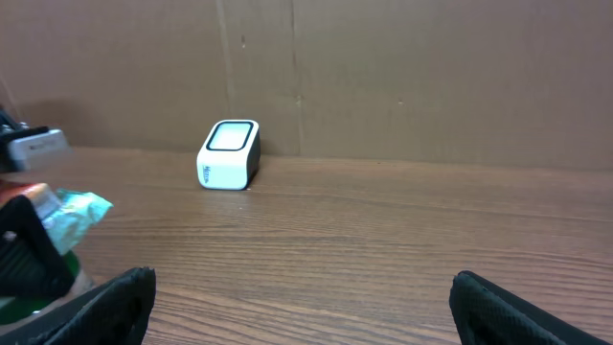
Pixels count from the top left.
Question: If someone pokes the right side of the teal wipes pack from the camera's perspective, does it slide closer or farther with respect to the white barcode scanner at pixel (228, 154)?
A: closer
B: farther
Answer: B

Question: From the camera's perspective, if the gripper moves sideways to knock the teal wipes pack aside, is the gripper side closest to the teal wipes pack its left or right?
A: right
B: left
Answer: B

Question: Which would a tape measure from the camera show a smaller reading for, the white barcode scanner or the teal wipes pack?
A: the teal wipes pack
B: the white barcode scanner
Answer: A

